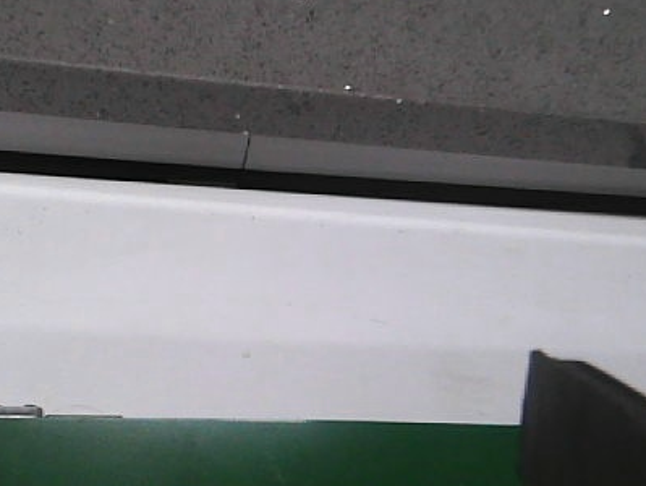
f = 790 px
Q: what is distance of the point at column 292, row 198 to the camera
Give it in millimeters. No need to be exact. Say it as you would aloud.
A: five hundred nine millimetres
Q: For this image, determine the depth of the point at column 505, row 238. Give it in millimeters. No need to be exact. Say it as you would aloud.
A: five hundred twenty-eight millimetres
Q: What's the depth of the point at column 253, row 248 in this frame? Give it in millimeters. No need to be exact. Say it as you would aloud.
A: four hundred eighty millimetres
Q: Less than 1200 millimetres between the lens and the point at column 541, row 266? Yes or no?
A: yes
Q: What is the depth value of the point at column 217, row 337? Give it in millimeters. No need to be exact. Say it as you would aloud.
A: four hundred thirty-nine millimetres
